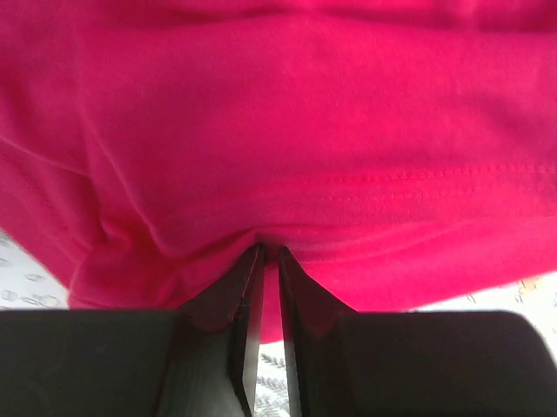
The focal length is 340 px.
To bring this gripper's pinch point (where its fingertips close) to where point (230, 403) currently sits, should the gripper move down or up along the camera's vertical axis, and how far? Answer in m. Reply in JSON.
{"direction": "down", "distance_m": 0.022}

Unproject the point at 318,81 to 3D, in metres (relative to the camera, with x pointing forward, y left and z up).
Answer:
(0.108, -0.015, 0.042)

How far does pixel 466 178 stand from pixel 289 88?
0.074m

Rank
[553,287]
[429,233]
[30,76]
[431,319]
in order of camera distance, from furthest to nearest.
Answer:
[553,287]
[429,233]
[30,76]
[431,319]

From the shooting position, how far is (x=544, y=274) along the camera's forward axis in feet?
0.583

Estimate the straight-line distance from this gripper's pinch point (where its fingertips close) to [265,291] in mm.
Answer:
17

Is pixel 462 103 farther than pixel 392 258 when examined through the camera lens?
No

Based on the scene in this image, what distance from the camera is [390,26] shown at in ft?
0.340

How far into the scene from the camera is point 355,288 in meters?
0.161

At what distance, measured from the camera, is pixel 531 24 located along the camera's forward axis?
0.106 meters

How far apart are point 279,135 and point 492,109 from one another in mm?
73

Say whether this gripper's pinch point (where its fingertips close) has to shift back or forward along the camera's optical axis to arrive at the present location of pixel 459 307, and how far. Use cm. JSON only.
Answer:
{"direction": "forward", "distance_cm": 3.5}

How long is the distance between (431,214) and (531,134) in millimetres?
43

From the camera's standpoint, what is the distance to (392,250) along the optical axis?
14.7 centimetres

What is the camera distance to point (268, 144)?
0.116 metres

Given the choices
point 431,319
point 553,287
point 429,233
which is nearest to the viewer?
point 431,319

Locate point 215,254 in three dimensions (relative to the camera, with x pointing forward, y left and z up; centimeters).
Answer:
(13.7, 2.3, -1.7)

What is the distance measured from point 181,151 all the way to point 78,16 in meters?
0.048

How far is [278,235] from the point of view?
132 millimetres

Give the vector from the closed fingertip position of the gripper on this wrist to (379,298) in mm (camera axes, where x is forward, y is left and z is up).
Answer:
(17, -54, -24)

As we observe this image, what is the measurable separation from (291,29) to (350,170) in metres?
0.050

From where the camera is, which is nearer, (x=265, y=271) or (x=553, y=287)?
(x=265, y=271)

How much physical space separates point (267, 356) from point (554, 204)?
0.155m

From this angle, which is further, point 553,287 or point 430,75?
point 553,287

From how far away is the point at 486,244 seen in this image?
0.507ft

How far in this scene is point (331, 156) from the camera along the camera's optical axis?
120mm

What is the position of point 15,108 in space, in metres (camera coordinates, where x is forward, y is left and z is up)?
(0.104, 0.079, 0.032)
